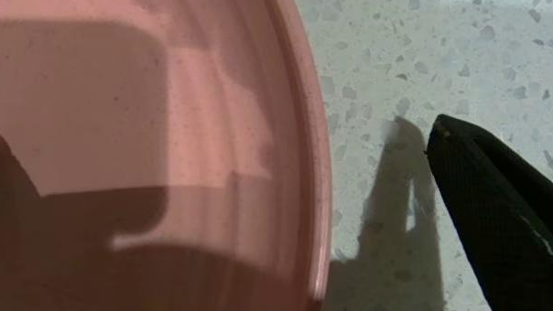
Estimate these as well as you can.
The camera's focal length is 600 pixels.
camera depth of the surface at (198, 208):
12.6 cm.
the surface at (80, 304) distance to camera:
12.3 cm.
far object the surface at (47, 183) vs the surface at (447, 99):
The surface at (447, 99).
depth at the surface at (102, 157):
12.5 cm.
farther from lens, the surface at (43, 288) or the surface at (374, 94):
The surface at (374, 94).
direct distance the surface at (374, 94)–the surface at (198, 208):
4.9 cm.
